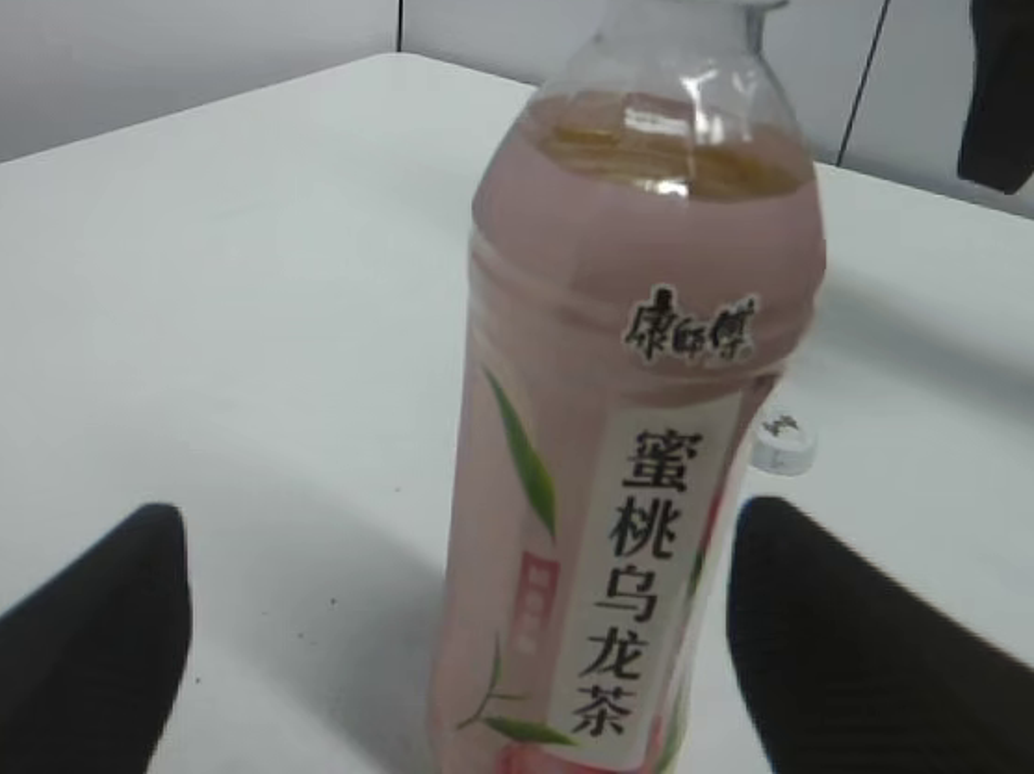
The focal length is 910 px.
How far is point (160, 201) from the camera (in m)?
0.528
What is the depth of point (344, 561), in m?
0.299
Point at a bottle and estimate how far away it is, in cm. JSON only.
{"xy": [461, 624], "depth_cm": 19.8}
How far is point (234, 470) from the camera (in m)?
0.334
